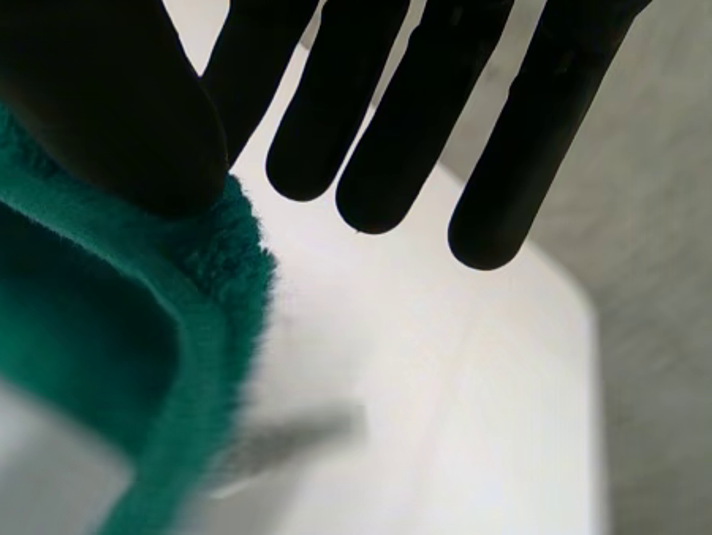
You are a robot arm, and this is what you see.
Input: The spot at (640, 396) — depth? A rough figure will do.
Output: ~728 millimetres.
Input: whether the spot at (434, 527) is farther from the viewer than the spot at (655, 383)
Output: No.
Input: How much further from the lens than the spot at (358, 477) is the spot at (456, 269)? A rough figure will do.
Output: ~222 millimetres.
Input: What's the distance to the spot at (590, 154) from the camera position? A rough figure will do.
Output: ~636 millimetres.
